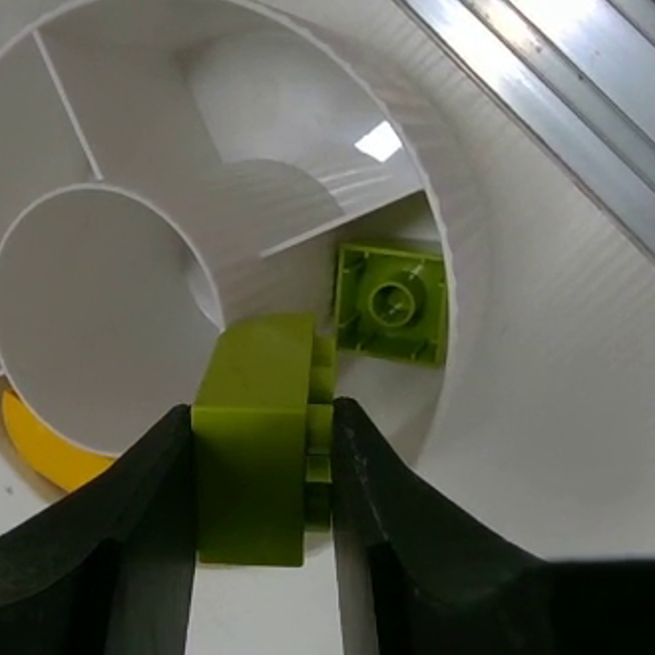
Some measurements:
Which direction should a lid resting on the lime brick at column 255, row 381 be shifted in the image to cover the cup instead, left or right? left
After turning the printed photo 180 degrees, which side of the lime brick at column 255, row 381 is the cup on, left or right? right
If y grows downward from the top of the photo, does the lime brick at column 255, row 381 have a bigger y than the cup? yes
